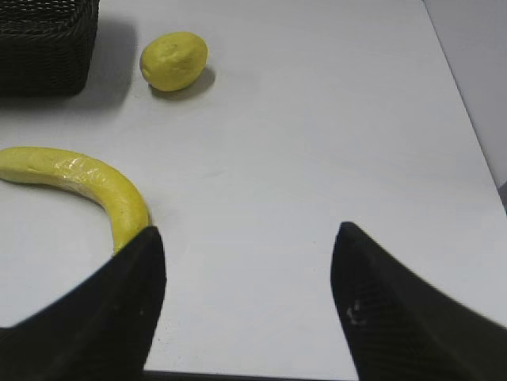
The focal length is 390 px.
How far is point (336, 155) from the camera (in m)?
0.454
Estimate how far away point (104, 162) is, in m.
0.435
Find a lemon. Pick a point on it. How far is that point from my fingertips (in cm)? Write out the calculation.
Where the fingertips would meet: pixel (251, 257), depth ≈ 12.1 cm
Lemon: pixel (174, 59), depth ≈ 46.9 cm
Forward = object depth - fingertip depth = 46.9 - 12.1 = 34.8 cm
Right of the fingertips ≈ -9.6 cm
Down from the fingertips ≈ -16.5 cm
Straight-line distance = sqrt(forward^2 + right^2 + down^2) = sqrt(34.8^2 + (-9.6)^2 + (-16.5)^2) = 39.7 cm
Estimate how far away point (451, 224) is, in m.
0.401
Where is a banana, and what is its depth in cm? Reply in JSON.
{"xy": [86, 186], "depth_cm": 37.0}
